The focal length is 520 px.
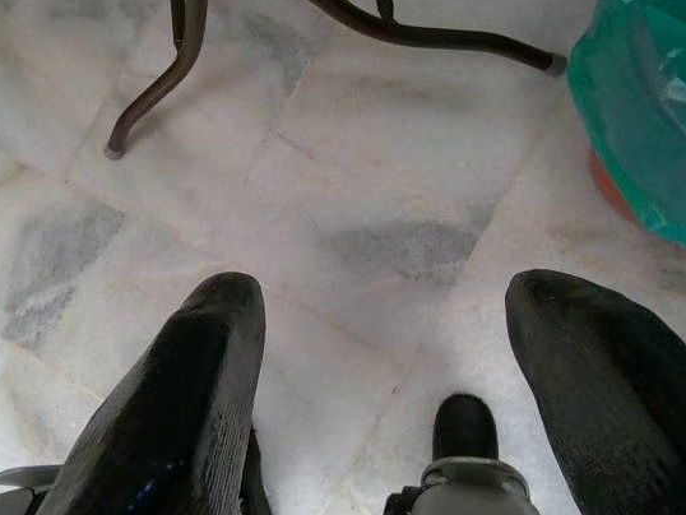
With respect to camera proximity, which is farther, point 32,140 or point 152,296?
point 32,140

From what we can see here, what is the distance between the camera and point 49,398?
2.373 ft

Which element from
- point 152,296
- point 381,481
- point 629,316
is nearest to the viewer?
point 629,316

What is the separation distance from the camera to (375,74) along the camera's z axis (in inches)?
27.79

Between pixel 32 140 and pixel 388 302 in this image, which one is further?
pixel 32 140

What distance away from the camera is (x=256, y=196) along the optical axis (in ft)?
2.331

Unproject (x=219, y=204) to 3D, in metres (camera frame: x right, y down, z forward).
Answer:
(-0.173, -0.074, 0.720)

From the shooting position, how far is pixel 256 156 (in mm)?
722

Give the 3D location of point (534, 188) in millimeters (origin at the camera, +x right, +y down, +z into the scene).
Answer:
(234, -85, 637)

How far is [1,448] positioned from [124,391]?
0.856 metres

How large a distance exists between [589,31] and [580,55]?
0.065ft

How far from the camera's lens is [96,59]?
0.822 m

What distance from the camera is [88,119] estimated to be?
0.801 metres

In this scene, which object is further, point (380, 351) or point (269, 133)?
point (269, 133)

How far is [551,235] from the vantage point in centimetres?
62.4

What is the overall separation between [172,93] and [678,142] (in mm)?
660

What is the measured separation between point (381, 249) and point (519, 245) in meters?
0.166

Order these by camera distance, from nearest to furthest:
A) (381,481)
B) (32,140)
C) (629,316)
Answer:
1. (629,316)
2. (381,481)
3. (32,140)

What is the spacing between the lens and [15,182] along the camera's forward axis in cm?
80.9

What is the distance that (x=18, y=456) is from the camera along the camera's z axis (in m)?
0.719

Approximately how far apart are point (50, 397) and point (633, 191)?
766 mm

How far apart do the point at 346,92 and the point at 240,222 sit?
232mm

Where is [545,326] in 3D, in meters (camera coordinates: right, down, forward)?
(0.033, 0.012, 0.086)
